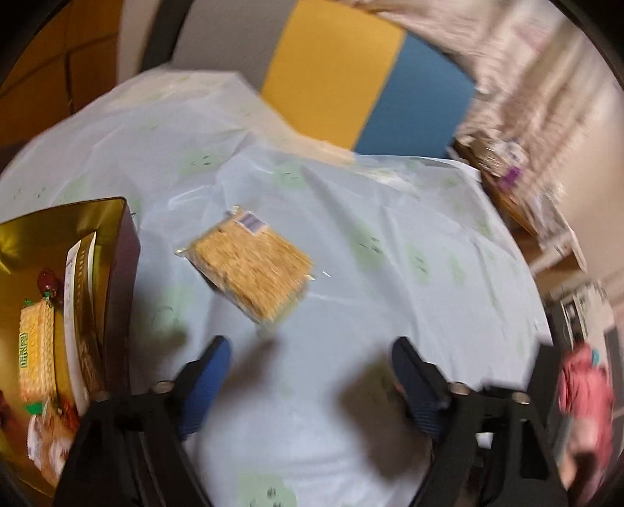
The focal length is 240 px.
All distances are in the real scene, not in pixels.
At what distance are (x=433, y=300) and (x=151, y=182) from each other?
390 millimetres

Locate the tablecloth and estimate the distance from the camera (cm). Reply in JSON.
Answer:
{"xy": [390, 242], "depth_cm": 30.8}

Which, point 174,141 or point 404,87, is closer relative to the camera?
point 174,141

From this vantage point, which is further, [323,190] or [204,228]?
[323,190]

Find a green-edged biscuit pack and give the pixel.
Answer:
[37,351]

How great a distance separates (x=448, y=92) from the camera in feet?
1.960

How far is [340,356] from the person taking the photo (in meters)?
0.210

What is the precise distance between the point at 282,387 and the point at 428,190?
0.771m

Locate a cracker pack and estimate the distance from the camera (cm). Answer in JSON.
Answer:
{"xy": [249, 268], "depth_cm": 19.8}

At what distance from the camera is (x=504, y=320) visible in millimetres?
343

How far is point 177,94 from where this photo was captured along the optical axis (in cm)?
36.4

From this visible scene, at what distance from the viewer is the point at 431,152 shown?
2.597 ft

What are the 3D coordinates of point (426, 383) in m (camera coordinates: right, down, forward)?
(0.043, 0.041, 0.073)

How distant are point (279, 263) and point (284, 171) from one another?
15.9 centimetres

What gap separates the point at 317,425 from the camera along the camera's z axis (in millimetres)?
170

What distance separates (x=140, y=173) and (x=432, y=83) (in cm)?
94.0

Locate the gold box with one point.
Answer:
(101, 218)

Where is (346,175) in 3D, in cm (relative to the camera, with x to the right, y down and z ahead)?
(5.9, -15.4, 35.8)

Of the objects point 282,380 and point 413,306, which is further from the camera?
point 413,306

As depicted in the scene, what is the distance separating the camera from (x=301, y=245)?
0.255 metres

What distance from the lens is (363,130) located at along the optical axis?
2.454ft
